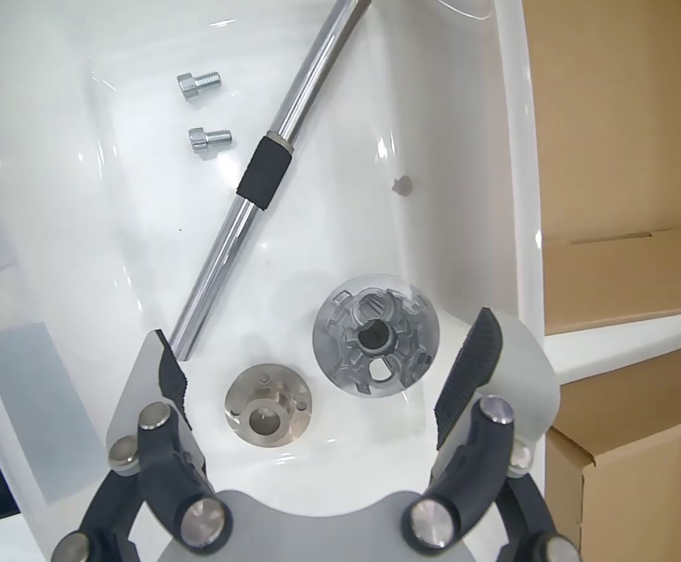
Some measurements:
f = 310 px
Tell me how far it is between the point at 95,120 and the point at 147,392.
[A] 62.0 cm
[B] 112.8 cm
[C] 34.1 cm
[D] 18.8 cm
D
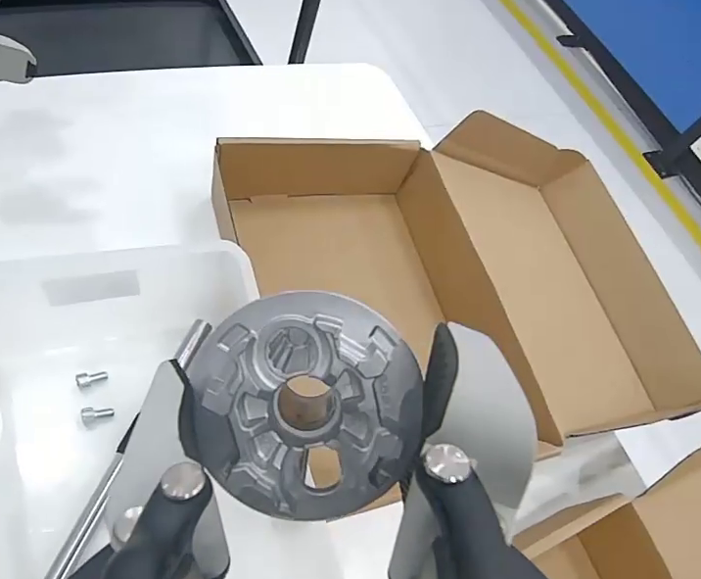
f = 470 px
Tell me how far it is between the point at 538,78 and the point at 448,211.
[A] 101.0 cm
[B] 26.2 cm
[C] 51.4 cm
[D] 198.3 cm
D
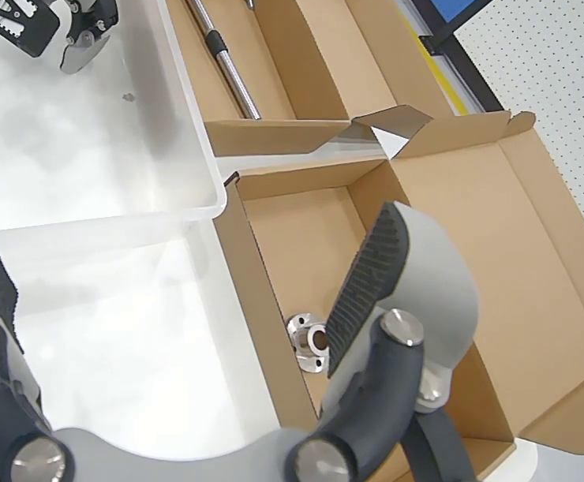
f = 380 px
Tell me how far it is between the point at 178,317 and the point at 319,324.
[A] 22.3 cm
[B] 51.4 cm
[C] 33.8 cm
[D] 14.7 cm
D
